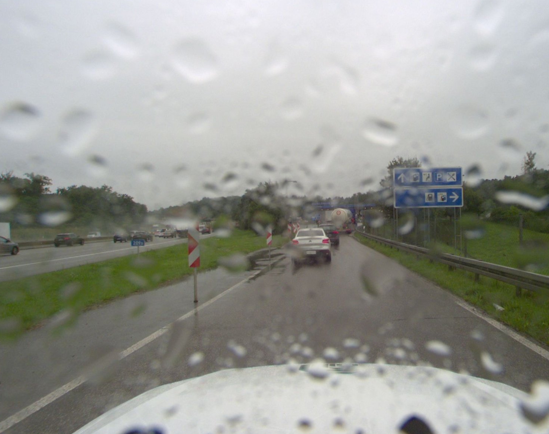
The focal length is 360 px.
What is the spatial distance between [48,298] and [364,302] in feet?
24.2

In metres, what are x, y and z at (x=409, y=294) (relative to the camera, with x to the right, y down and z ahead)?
(3.00, 1.68, 7.56)

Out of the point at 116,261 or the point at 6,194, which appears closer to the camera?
the point at 6,194

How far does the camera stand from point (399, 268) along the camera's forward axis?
12139mm

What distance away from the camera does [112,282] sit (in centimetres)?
1199

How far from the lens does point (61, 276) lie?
40.0 feet

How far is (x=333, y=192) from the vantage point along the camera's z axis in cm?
4486

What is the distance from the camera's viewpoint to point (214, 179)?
8.14 metres

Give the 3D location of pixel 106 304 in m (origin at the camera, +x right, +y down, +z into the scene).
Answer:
(-3.64, 1.92, 8.53)

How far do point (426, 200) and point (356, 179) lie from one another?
474cm

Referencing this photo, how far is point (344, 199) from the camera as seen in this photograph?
44.7 m

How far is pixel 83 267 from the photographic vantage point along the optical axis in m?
14.2

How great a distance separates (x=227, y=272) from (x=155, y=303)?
1.57 meters

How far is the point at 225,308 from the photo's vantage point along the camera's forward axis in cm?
782

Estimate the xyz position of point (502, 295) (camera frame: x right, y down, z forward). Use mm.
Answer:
(4620, 1552, 6662)

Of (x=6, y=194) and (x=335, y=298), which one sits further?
(x=335, y=298)

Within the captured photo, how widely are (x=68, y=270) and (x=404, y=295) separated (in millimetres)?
11471

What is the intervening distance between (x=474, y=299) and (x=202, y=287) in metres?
5.65

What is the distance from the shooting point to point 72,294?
969 cm

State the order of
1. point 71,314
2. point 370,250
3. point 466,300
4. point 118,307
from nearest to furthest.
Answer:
1. point 466,300
2. point 71,314
3. point 118,307
4. point 370,250

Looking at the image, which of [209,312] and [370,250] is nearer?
[209,312]

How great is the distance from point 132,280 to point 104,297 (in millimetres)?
3688

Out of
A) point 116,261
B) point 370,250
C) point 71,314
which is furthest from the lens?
point 370,250
